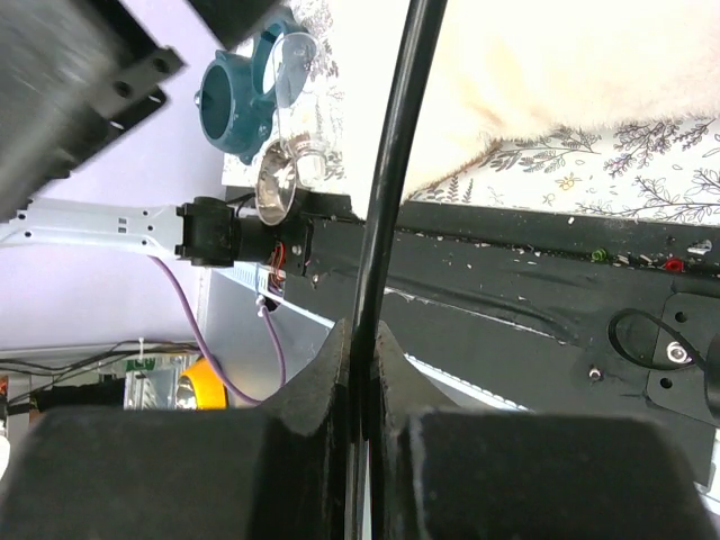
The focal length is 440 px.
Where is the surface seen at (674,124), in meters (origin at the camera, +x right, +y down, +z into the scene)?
(0.190, -0.092, 0.266)

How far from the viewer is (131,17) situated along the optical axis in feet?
0.54

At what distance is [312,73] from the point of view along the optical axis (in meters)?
0.60

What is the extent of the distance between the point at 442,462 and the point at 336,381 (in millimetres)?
59

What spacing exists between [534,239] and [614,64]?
0.15 metres

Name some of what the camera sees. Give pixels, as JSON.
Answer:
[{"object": "rod", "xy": [360, 389]}]

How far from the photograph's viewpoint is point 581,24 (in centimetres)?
21.4

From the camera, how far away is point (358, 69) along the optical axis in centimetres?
36.0

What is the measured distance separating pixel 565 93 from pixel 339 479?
0.756 feet

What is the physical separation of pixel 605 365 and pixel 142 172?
793mm

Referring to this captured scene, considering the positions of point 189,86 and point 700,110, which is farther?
point 189,86

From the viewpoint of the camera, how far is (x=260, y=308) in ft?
2.23

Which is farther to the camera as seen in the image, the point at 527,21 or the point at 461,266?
the point at 461,266

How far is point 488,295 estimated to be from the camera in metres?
0.36

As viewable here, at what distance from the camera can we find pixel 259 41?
25.71 inches

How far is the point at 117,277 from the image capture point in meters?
0.80

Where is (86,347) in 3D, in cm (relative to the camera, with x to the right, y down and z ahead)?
(-50.4, 13.1, 78.9)

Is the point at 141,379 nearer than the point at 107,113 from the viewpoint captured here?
No
